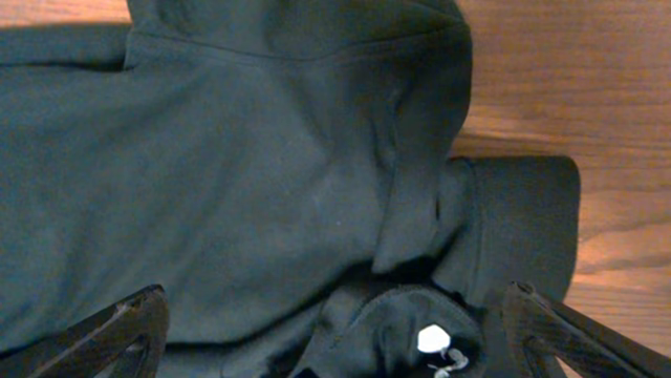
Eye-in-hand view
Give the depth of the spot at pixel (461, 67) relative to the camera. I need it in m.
0.203

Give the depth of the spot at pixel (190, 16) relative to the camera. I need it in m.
0.214

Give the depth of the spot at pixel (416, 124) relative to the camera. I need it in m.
0.203

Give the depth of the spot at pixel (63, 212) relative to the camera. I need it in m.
0.228

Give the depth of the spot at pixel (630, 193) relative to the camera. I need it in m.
0.206

